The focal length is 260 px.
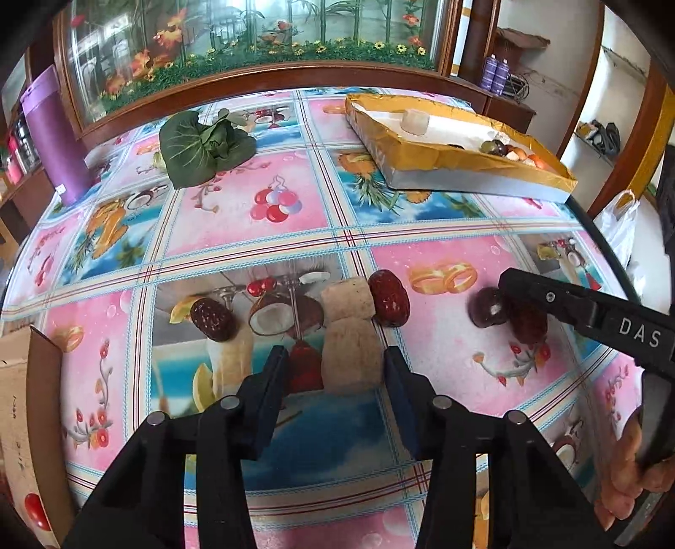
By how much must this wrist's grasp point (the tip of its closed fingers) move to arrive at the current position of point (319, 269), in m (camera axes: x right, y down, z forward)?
(-0.010, -0.044, 0.029)

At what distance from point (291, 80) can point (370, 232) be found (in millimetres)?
1062

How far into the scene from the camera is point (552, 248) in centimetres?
19.2

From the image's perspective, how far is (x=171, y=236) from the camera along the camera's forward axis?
173 mm

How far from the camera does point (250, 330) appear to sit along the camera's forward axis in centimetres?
13.6

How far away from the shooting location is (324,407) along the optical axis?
0.380 feet

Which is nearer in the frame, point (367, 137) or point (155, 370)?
point (155, 370)

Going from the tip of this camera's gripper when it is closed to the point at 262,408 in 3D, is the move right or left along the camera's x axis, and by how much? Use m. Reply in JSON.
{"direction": "left", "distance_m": 0.024}

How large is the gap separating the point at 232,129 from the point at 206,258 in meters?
0.179

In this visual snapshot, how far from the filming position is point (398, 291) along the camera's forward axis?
13.3 cm

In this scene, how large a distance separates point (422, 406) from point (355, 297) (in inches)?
2.45

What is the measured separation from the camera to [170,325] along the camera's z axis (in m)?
0.133

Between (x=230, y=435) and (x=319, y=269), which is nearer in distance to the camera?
(x=230, y=435)

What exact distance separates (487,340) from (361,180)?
16.8cm

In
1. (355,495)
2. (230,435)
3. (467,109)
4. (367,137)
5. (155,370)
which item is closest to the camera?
(230,435)

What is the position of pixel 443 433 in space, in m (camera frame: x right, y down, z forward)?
(0.031, 0.043, 0.061)

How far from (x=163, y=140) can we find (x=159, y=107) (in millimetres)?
1008

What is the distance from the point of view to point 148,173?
235mm

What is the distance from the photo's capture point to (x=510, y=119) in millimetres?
961

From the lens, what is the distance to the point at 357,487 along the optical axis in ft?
0.307

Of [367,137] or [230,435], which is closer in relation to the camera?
[230,435]

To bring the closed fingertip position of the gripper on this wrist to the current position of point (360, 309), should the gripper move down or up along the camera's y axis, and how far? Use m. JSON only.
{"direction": "up", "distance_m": 0.023}

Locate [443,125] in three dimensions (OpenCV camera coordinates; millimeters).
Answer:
(159, -236, 310)

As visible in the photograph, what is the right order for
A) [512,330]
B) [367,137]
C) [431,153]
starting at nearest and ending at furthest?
1. [512,330]
2. [431,153]
3. [367,137]

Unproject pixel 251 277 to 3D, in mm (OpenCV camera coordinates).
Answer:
(-52, -4, 154)

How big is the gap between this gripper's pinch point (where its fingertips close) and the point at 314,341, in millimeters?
13
